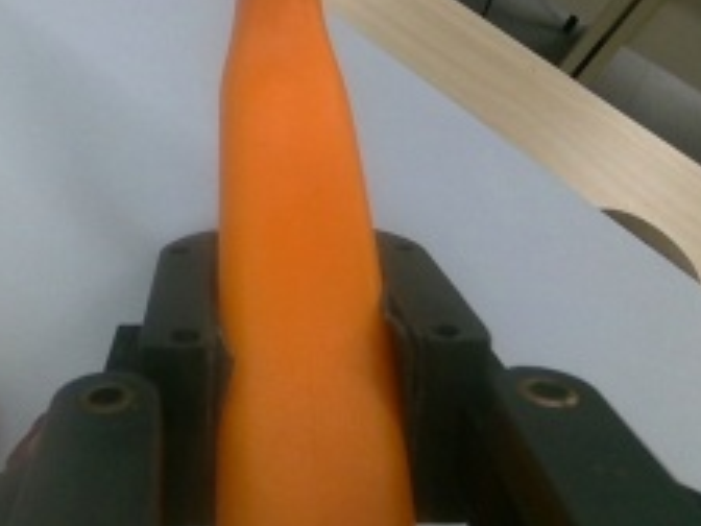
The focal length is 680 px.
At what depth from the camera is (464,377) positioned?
3.08 inches

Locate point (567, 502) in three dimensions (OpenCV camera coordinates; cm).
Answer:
(1.7, 1.9, 5.8)

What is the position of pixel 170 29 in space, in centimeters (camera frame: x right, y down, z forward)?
(-5.9, -7.7, 21.7)

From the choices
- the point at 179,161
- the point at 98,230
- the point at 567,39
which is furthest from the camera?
the point at 567,39

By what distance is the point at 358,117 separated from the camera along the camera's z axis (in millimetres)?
225

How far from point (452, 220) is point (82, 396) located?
158 mm

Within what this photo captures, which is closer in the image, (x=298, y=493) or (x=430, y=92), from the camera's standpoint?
(x=298, y=493)

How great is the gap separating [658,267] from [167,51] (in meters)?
0.17

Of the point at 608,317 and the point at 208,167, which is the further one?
the point at 608,317

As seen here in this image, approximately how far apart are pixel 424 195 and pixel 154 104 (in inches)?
3.38

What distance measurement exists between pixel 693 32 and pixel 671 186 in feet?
3.50

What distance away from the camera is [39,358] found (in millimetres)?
138

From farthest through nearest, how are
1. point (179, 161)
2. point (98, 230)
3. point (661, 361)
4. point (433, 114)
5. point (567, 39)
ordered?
point (567, 39) > point (433, 114) > point (661, 361) > point (179, 161) > point (98, 230)

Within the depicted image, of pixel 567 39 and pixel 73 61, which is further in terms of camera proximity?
pixel 567 39

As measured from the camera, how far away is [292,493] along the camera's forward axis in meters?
0.07

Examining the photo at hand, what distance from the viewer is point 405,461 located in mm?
78

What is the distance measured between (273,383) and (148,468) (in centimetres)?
2.3

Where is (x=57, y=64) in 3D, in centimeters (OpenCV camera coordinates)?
(-8.6, -5.9, 18.9)

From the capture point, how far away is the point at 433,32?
1.018 feet

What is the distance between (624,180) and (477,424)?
24.5 cm

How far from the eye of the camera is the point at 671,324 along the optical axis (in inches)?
8.73

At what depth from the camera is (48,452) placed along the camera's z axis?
5.8 cm

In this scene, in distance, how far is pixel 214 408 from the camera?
0.08 m
